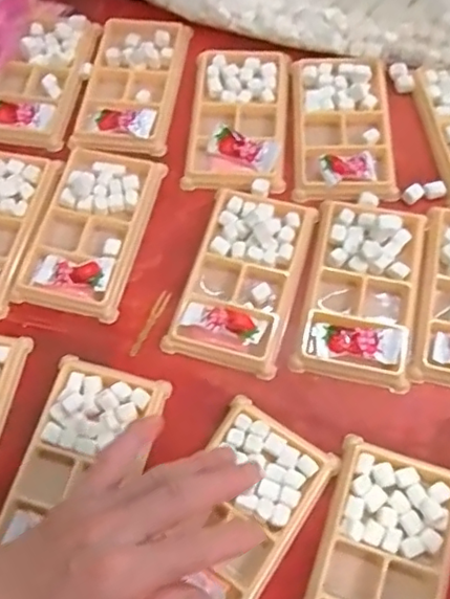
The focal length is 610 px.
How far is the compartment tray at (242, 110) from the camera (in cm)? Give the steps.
Edge pixels: (236, 50), (236, 190)
Real size ≈ 11.5 cm
Apparent size = 190 - 50 = 140 px
Depth = focal length * real size / apparent size = 610 * 11.5 / 140 = 50.1 cm
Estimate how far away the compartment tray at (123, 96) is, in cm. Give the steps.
Edge pixels: (145, 20), (115, 152)
Real size ≈ 11.6 cm
Apparent size = sqrt((145 - 115)^2 + (152 - 20)^2) = 135 px
Depth = focal length * real size / apparent size = 610 * 11.6 / 135 = 52.4 cm
